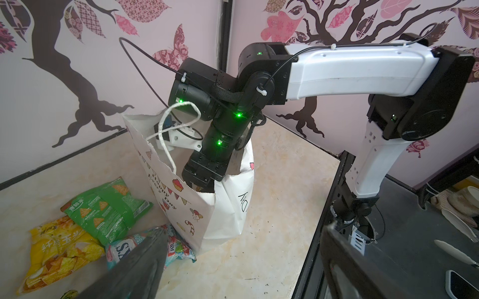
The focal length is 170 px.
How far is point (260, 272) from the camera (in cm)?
39.7
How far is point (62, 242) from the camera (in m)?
0.360
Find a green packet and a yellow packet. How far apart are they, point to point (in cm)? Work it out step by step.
Green packet: at (105, 210), depth ≈ 38.7 cm
Yellow packet: at (65, 247), depth ≈ 35.5 cm
Offset in the image plane ≈ 8.5 cm
Depth offset = 38.7 - 35.5 = 3.2 cm
Total distance = √(offset in the image plane² + depth offset²) = √(8.5² + 3.2²) = 9.1 cm
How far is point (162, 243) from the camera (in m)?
0.093
